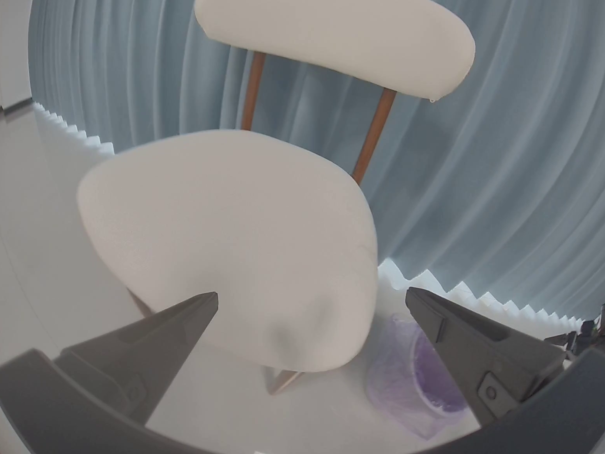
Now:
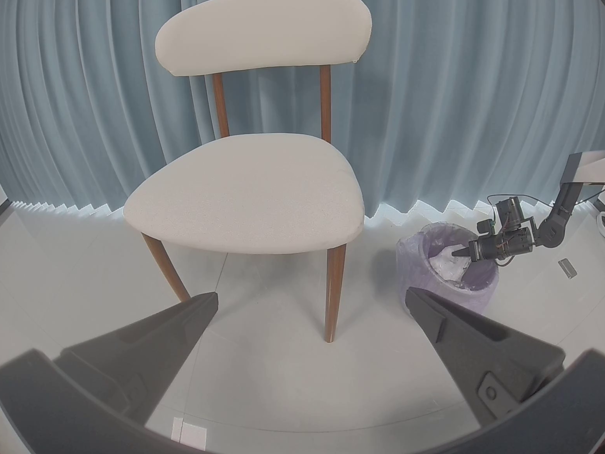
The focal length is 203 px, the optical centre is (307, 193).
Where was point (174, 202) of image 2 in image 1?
[132, 201]
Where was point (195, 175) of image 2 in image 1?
[177, 171]
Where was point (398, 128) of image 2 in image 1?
[439, 190]
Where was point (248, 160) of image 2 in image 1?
[251, 176]
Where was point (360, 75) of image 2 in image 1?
[422, 116]
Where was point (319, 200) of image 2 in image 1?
[318, 285]
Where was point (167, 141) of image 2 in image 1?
[187, 108]
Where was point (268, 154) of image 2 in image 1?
[280, 175]
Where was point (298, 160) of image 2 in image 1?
[314, 202]
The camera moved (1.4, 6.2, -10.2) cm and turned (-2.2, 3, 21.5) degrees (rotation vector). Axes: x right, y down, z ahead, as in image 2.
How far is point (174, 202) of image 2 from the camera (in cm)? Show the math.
Match in image 1: (132, 201)
Lens distortion: too large to triangulate
Depth ≈ 27.8 cm
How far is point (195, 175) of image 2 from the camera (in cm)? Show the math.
Match in image 1: (177, 171)
Lens distortion: too large to triangulate
Depth ≈ 33.7 cm
